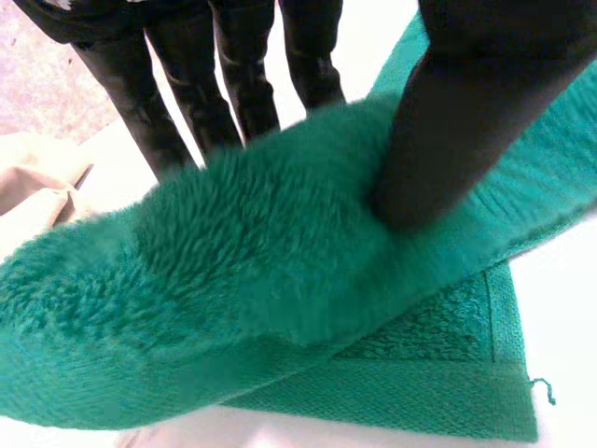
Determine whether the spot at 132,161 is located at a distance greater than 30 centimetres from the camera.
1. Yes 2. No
1
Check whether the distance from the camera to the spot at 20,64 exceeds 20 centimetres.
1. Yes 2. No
1
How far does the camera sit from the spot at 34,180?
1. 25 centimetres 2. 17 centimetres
1
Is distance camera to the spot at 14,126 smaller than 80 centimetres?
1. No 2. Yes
2
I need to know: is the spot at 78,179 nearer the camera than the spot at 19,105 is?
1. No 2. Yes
2
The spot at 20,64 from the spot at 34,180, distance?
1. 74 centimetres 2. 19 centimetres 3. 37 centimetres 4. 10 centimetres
3
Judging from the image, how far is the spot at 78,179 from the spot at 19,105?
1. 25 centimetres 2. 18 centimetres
1
